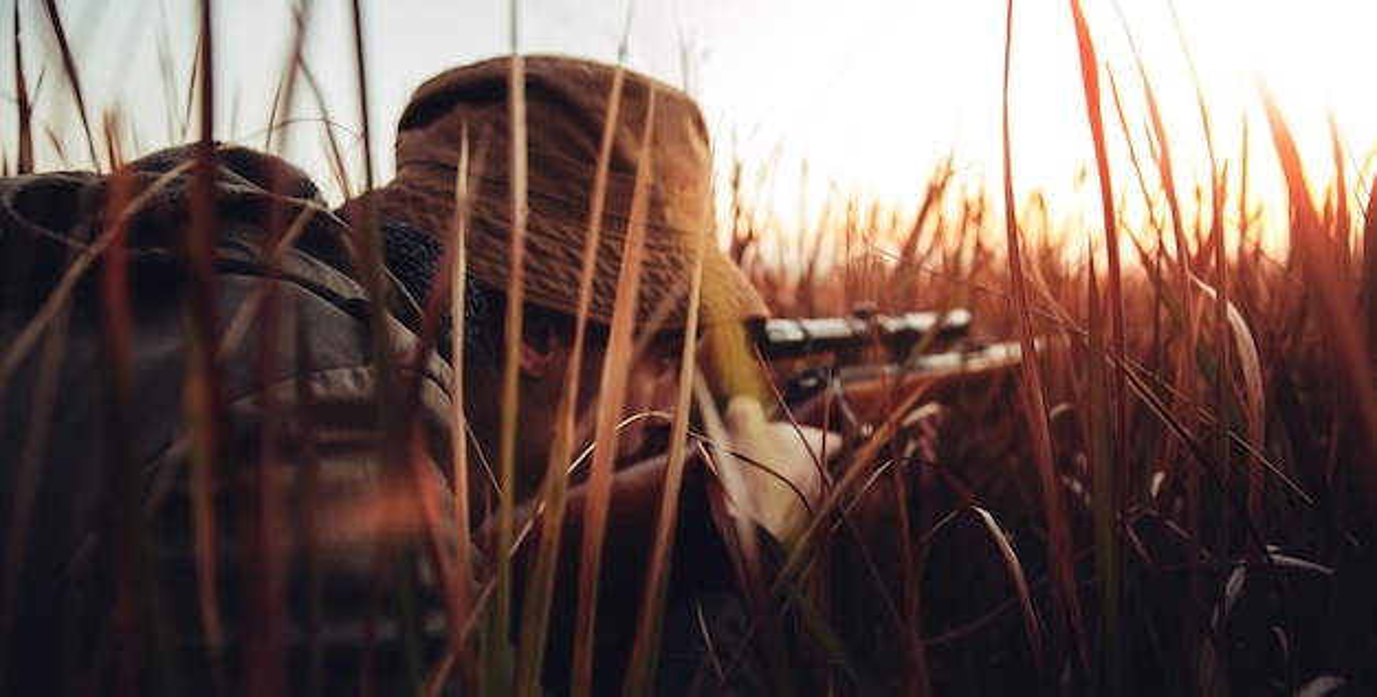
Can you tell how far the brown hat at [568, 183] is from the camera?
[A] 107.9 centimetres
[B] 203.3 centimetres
A
